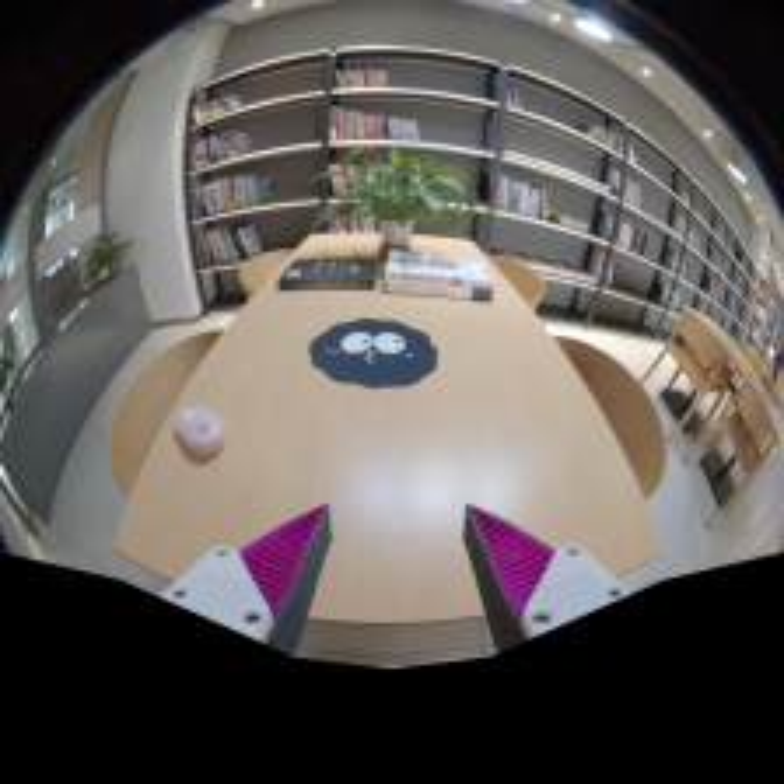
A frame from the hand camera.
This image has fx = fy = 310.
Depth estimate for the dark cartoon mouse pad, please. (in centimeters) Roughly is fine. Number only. 52
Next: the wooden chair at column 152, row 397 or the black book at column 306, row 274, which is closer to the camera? wooden chair
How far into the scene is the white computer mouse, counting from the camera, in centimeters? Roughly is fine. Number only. 33
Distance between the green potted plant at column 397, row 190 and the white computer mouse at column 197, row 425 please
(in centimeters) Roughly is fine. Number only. 72
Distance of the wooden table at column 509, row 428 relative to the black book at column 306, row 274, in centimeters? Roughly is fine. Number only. 61
